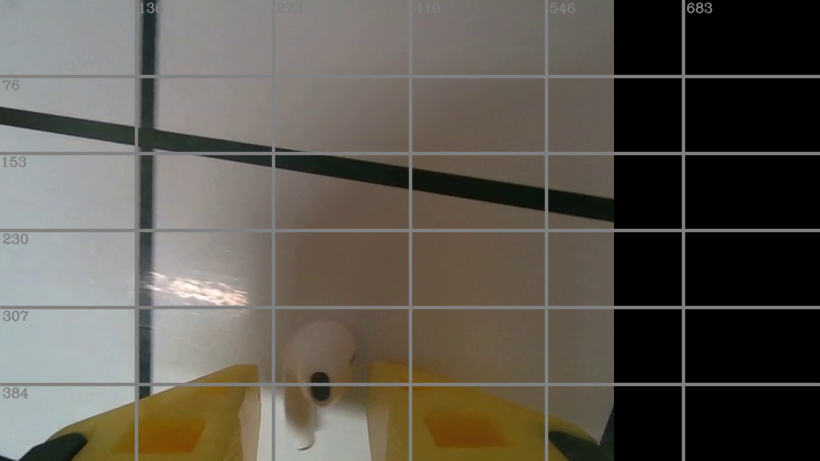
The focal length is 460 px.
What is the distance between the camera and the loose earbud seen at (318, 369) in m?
About 0.09 m
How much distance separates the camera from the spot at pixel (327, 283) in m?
About 0.09 m
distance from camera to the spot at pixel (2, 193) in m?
About 0.11 m
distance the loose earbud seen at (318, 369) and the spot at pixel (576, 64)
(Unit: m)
About 0.07 m
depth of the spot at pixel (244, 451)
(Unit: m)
About 0.07 m
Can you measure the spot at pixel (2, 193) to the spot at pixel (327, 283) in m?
About 0.08 m
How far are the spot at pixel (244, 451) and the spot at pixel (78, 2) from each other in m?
About 0.09 m
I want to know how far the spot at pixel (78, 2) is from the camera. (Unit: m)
About 0.09 m
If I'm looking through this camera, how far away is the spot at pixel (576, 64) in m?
About 0.07 m
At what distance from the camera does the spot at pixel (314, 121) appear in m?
About 0.08 m
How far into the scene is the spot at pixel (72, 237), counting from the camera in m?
About 0.10 m
